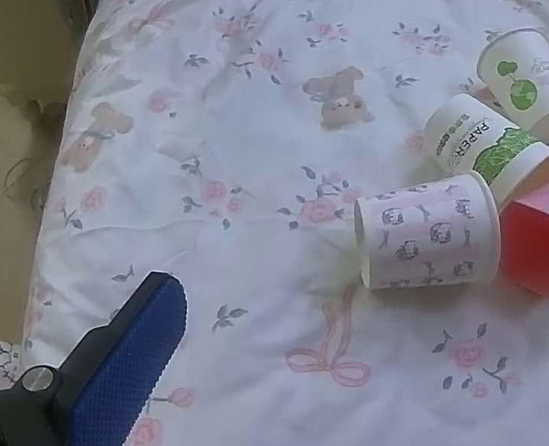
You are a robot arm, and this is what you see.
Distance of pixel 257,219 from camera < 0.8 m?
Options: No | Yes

Yes

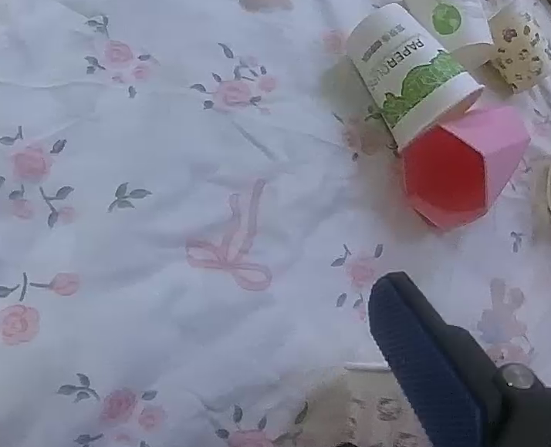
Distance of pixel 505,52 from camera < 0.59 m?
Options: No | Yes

Yes

